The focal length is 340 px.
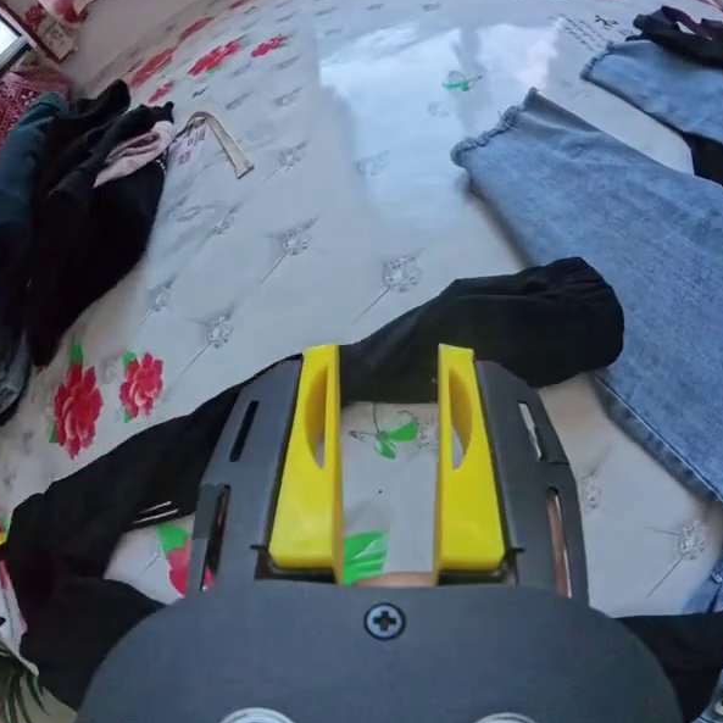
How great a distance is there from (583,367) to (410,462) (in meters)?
0.16

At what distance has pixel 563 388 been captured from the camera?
0.26m

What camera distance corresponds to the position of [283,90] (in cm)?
47.5

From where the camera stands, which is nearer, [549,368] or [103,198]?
[549,368]

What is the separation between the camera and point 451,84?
0.38 m

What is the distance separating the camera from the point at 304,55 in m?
0.50

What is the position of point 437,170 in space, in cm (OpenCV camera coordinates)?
(8.4, -21.4, 34.4)

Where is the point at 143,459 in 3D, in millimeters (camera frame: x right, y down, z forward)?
(-248, 111, 336)

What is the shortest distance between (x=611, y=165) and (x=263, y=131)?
0.48 m

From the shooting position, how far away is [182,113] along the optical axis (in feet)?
1.85

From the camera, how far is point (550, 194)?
29.1cm

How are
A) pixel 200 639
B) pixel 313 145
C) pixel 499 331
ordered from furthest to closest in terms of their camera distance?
pixel 313 145
pixel 499 331
pixel 200 639

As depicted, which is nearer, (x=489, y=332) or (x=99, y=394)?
(x=489, y=332)

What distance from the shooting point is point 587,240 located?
0.27m

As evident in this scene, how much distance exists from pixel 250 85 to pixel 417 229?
20.26 inches

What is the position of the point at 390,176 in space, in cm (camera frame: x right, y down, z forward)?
(3.3, -21.1, 35.8)

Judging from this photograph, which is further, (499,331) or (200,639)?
(499,331)

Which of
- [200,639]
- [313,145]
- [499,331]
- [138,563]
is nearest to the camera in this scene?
[200,639]

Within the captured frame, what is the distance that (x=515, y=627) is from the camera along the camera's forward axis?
42 millimetres

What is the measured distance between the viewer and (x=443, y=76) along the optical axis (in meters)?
0.39

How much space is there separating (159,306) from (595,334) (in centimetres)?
49.0

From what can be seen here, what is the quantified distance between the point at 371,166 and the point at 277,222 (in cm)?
13.1

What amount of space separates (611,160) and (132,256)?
0.66 m
